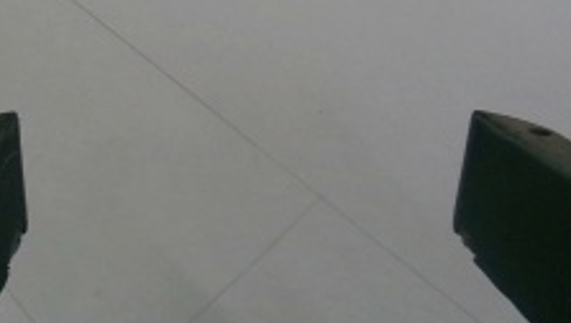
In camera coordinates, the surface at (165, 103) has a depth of 0.205 m.
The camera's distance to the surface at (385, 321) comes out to 0.175 m.
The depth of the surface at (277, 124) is 0.210 m.
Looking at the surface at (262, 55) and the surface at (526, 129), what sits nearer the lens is the surface at (526, 129).
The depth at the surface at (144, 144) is 0.193 m.
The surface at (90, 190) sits 0.180 m from the camera.
